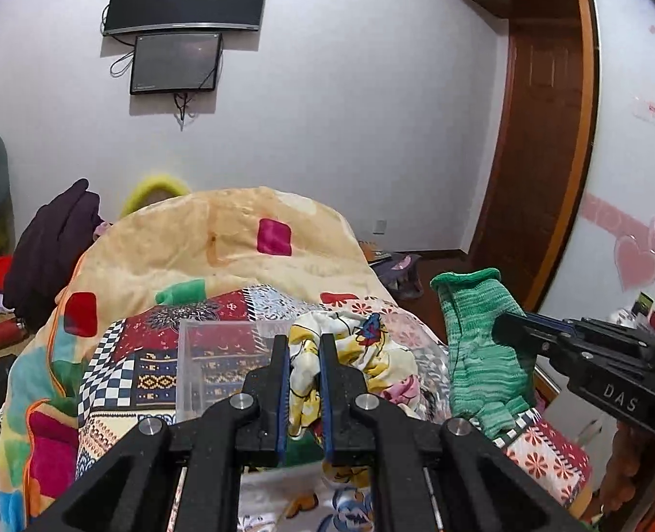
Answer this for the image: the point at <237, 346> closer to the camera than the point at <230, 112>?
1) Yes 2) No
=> 1) Yes
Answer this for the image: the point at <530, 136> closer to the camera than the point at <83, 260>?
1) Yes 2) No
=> 2) No
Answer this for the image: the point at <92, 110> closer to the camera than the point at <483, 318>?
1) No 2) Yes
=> 1) No
